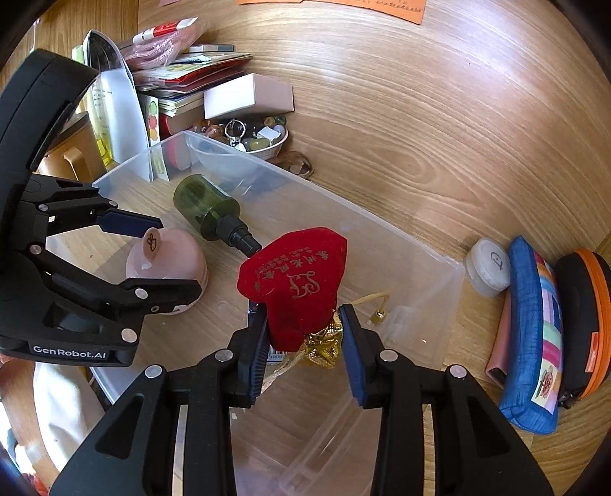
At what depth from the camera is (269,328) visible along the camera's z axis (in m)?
0.100

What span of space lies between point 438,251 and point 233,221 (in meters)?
0.212

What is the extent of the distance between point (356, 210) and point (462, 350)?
16.0 cm

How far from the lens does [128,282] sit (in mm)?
90

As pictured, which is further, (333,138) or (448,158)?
(333,138)

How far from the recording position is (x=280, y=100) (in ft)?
0.685

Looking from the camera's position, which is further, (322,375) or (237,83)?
(237,83)

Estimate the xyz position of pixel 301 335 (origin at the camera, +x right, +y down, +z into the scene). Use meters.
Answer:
(0.000, 0.037, 0.103)

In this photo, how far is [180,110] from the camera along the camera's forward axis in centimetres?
18.6

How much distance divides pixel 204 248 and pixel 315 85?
0.203 meters

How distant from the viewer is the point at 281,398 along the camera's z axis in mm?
131

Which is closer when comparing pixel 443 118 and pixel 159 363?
pixel 159 363

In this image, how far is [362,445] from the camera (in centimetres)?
11.4

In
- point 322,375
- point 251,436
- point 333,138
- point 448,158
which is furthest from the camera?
point 333,138

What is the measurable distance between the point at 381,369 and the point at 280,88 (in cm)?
25.4

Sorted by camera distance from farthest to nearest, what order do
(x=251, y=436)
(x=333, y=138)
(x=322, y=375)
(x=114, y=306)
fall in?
(x=333, y=138) → (x=322, y=375) → (x=251, y=436) → (x=114, y=306)

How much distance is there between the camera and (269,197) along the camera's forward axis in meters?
0.175

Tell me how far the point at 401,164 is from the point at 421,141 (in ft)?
0.116

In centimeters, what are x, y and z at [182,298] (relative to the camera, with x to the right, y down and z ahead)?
(-6.9, 2.6, 12.2)

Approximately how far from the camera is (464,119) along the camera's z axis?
155 millimetres

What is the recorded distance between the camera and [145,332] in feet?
0.466

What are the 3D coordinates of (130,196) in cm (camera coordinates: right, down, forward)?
(-21.0, -7.0, 22.6)

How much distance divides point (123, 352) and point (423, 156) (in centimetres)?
27.6
